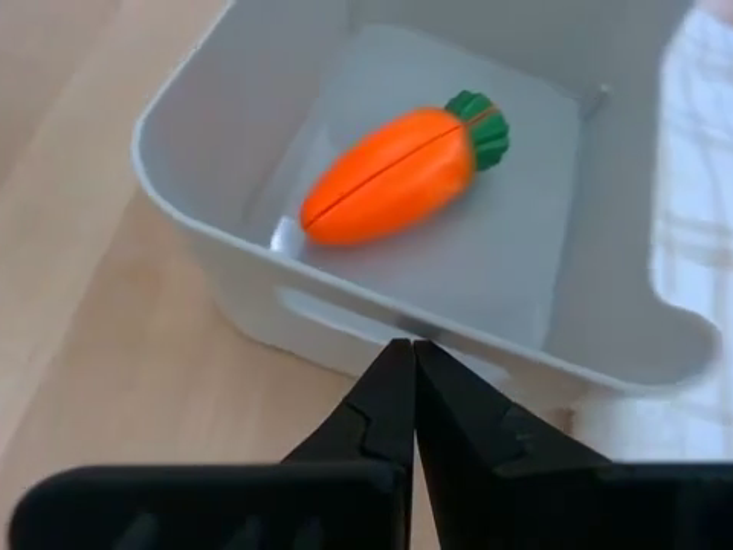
What width must the gripper clear to close on the carrot at column 396, row 177?
Probably around 3.6 centimetres.
